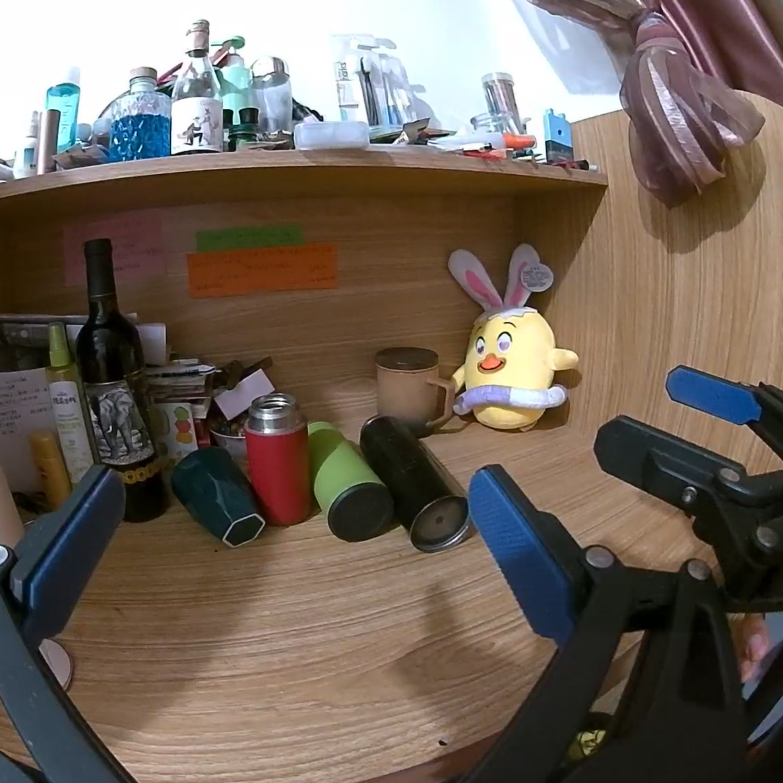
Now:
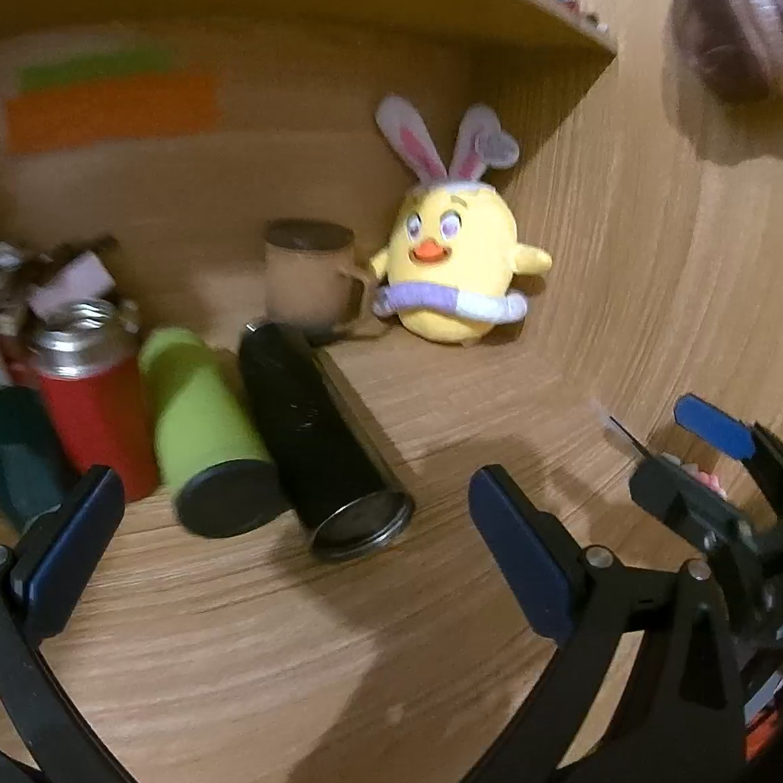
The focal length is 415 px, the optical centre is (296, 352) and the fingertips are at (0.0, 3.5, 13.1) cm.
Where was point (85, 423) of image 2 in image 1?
[276, 467]
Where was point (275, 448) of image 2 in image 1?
[388, 483]
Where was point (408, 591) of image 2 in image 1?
[471, 569]
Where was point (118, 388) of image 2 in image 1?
[297, 446]
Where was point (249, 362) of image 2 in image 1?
[369, 441]
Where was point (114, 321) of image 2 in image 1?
[294, 405]
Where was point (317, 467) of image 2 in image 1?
[414, 493]
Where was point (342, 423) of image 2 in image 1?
[430, 466]
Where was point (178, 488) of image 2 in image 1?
[327, 508]
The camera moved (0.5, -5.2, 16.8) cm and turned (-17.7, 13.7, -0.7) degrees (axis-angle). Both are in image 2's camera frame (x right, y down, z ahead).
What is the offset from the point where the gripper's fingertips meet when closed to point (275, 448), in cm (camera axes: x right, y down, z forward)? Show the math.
Match in image 1: (388, 483)
Lens distortion: too large to triangulate
Depth ≈ 24.6 cm
Right of the camera = (x - centre x) * depth / focal length = (275 - 296) * 24.6 / 415 = -1.2 cm
Down from the camera = (y - centre y) * depth / focal length = (448 - 352) * 24.6 / 415 = 5.7 cm
From the fingertips = (right, down, depth) - fingertips = (-1.2, 5.7, 24.6) - (0.0, 3.5, 13.1) = (-1.2, 2.2, 11.5) cm
Between the fingers? no
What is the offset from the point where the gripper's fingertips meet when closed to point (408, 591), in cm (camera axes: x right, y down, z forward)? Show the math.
Match in image 1: (471, 569)
Lens distortion: too large to triangulate
Depth ≈ 20.1 cm
Right of the camera ≈ 6.3 cm
Down from the camera ≈ 13.6 cm
From the fingertips = (right, down, depth) - fingertips = (6.3, 13.6, 20.1) - (0.0, 3.5, 13.1) = (6.3, 10.1, 7.0) cm
Between the fingers? no
